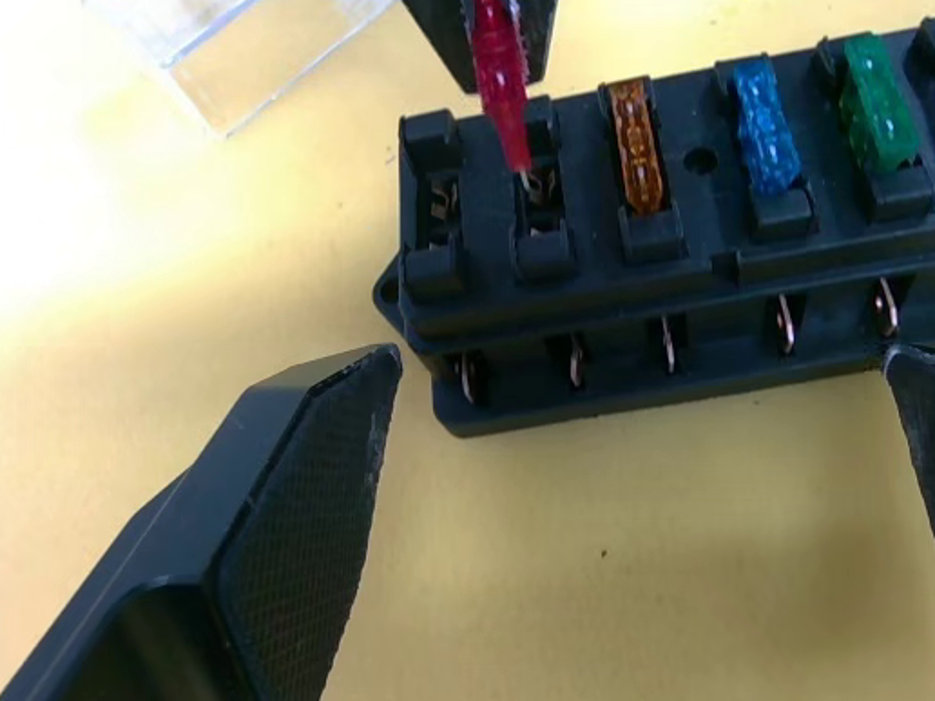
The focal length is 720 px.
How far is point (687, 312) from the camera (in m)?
0.10
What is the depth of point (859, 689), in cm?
9.1
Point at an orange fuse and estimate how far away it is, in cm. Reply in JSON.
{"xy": [629, 95], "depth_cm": 10.6}
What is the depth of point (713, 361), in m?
0.11
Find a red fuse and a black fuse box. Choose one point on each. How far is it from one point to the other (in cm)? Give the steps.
Red fuse: pixel (499, 64), depth ≈ 8.7 cm
Black fuse box: pixel (571, 305), depth ≈ 10.1 cm
Gap across the image ≈ 3.1 cm
Depth gap = 10.1 - 8.7 = 1.4 cm
Straight-line distance = sqrt(gap across the image^2 + depth gap^2) = sqrt(3.1^2 + 1.4^2) = 3.4 cm
